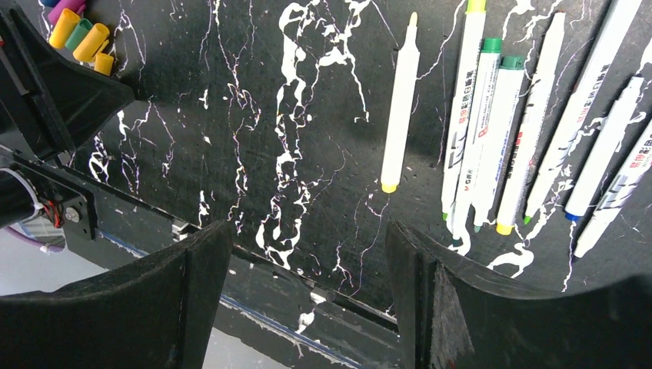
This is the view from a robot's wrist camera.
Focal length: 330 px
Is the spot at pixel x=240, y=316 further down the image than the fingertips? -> Yes.
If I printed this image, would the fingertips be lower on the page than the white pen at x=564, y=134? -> Yes.
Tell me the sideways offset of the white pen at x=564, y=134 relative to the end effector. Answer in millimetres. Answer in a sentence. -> Lining my fingers up with the white pen at x=564, y=134 takes a sideways move of 140 millimetres to the right.
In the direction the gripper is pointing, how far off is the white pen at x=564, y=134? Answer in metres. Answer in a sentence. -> The fingertips would come level with the white pen at x=564, y=134 after a forward move of 0.054 metres.
